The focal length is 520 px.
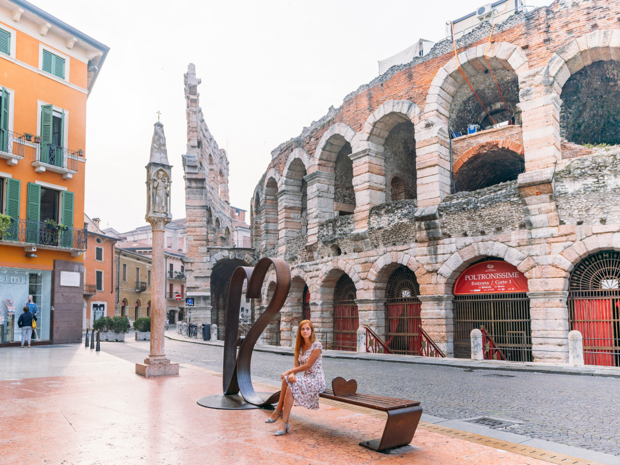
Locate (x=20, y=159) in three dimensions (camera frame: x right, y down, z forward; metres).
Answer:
(-9.79, -2.47, 17.81)

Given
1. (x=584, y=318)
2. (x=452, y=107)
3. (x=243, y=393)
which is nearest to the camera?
(x=243, y=393)

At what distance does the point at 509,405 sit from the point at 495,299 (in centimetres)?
785

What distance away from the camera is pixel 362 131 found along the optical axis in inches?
740

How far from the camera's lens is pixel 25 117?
60.8ft

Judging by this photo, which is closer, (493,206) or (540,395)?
(540,395)

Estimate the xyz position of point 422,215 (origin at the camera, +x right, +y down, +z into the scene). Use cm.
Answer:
(347, -51, 1585)

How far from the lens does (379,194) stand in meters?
18.5

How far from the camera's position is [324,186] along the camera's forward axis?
69.1 feet

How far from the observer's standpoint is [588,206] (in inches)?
501

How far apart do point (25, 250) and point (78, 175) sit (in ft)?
11.5

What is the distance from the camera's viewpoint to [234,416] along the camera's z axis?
604cm

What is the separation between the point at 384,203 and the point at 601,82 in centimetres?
754

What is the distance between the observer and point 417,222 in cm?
1626

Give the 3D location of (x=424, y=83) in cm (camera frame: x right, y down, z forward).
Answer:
(379, -494, 1709)

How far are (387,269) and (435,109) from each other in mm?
5509

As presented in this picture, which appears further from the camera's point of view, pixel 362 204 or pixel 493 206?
pixel 362 204

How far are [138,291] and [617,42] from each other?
43456mm

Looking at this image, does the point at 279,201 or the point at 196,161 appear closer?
the point at 279,201

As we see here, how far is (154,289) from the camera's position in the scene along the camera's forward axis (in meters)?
10.1

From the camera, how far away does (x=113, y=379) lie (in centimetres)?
929

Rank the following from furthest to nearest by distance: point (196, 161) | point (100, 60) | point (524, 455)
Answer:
1. point (196, 161)
2. point (100, 60)
3. point (524, 455)

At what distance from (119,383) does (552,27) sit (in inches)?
550
